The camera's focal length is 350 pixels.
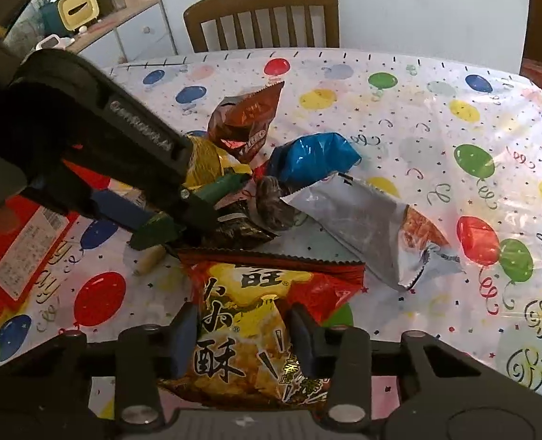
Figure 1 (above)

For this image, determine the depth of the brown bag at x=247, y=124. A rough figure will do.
275 mm
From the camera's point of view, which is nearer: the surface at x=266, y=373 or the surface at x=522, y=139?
the surface at x=266, y=373
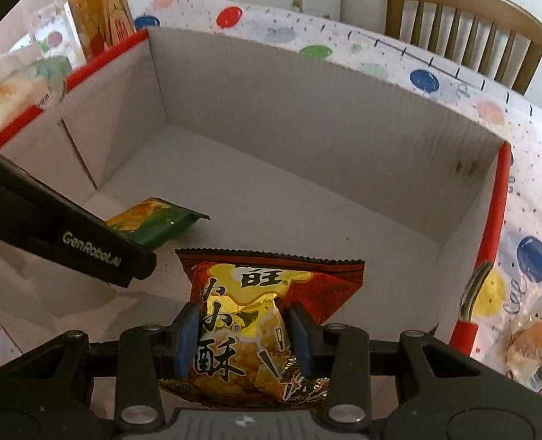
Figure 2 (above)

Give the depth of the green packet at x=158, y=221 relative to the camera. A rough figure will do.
215 mm
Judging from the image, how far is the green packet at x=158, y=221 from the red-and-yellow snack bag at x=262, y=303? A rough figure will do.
115 mm
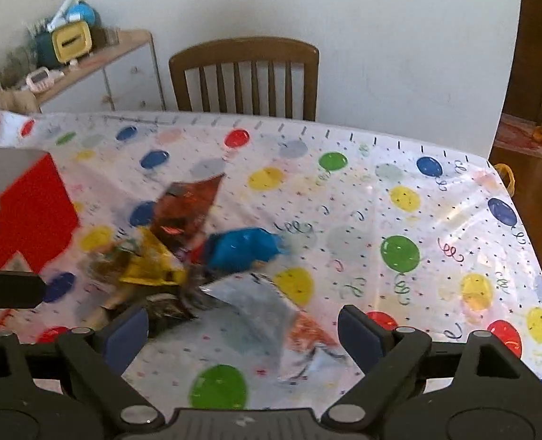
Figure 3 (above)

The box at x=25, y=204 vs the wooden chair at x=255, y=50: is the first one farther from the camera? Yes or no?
no
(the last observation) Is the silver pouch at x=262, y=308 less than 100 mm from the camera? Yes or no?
no
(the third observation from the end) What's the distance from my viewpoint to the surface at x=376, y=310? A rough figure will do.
212 mm
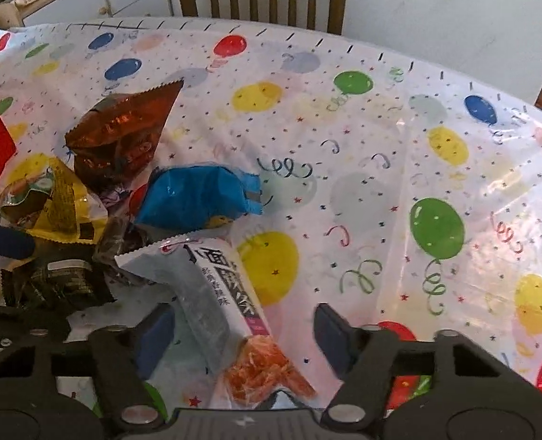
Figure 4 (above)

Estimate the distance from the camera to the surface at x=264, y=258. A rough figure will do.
208 mm
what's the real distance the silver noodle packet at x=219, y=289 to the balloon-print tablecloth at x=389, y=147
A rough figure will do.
193 mm
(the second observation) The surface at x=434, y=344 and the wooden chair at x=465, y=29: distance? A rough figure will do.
949 mm
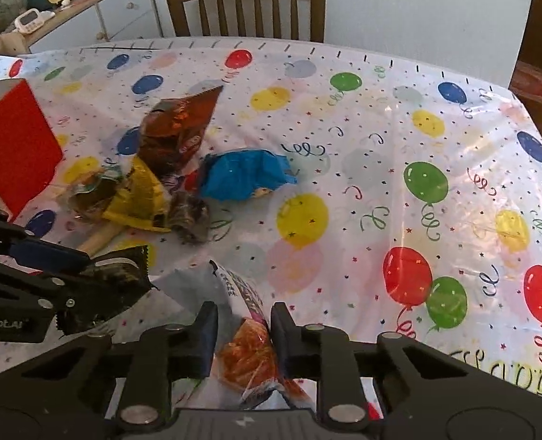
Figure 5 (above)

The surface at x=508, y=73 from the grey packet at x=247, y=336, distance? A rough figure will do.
1239 mm
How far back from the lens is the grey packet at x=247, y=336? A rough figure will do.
115 mm
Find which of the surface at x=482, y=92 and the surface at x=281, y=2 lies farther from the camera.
the surface at x=281, y=2
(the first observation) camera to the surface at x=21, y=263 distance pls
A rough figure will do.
245 mm
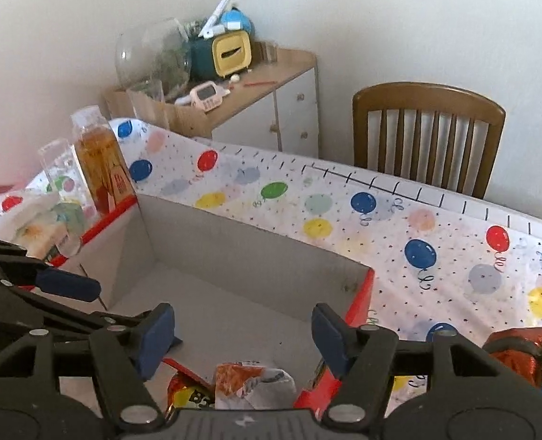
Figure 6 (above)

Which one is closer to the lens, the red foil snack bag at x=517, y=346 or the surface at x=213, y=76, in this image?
the red foil snack bag at x=517, y=346
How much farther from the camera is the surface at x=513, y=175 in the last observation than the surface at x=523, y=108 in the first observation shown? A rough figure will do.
604 mm
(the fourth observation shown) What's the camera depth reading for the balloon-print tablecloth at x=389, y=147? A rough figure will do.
269 mm
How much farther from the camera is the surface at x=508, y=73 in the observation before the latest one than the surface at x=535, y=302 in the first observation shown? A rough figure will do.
710 mm
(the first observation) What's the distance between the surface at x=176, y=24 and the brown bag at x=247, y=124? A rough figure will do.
1099 mm
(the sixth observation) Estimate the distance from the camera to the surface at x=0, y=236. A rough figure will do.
341 mm
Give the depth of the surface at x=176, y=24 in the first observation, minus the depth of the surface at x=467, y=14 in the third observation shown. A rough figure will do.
296 mm
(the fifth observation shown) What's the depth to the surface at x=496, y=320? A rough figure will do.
206 mm
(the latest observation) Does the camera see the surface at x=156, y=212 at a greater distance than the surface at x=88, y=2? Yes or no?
no
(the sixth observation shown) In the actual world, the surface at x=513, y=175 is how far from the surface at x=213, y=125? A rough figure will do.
945 mm
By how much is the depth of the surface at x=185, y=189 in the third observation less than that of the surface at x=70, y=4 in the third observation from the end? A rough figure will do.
324 mm
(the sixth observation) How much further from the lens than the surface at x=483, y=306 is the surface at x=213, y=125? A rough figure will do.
391 mm
